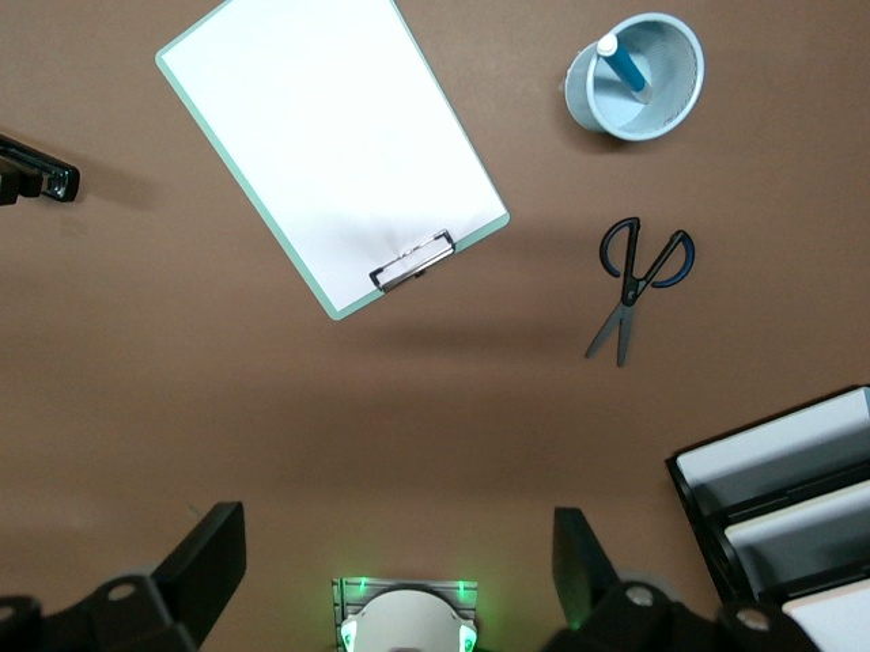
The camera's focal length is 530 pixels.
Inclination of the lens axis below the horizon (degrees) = 71 degrees
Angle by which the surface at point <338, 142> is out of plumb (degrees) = 90 degrees
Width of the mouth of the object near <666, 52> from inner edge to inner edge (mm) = 82 mm
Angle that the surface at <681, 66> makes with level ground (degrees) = 88 degrees
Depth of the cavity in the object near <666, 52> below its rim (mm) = 93 mm
